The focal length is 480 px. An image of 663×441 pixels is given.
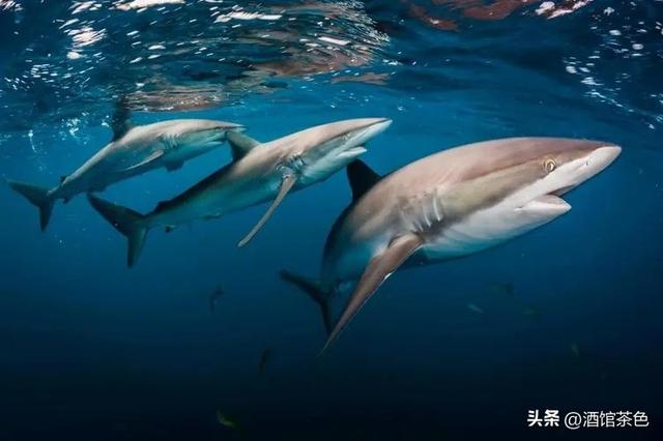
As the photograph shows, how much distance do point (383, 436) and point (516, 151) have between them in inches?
356

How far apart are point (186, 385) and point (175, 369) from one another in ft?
6.07

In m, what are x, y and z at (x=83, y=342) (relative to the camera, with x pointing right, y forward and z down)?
(-9.94, 19.36, 4.88)

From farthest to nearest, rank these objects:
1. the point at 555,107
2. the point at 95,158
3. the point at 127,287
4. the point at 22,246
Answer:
1. the point at 22,246
2. the point at 127,287
3. the point at 555,107
4. the point at 95,158

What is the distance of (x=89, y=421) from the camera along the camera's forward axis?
11.7m

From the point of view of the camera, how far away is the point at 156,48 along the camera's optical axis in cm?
1339

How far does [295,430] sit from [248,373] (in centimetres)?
442

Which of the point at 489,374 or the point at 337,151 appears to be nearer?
the point at 337,151

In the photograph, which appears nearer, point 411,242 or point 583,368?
point 411,242

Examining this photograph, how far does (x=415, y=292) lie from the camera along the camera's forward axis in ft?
91.4

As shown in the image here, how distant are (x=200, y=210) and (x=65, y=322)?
808 inches

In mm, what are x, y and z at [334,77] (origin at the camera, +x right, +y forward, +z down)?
(99, 18516, -5497)

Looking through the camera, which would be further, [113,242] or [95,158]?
[113,242]

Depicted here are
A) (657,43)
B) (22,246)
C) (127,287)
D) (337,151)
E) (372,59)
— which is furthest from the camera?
(22,246)

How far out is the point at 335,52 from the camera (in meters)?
14.7

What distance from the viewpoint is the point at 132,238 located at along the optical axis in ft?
22.4

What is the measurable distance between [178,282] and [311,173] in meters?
30.4

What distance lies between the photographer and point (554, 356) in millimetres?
18328

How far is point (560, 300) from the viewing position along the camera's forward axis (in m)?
31.4

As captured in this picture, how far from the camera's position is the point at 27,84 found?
16156 millimetres

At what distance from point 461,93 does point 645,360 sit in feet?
42.2

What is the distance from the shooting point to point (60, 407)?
1271 centimetres

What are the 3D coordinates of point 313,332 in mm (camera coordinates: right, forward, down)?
(-721, 19219, 4470)
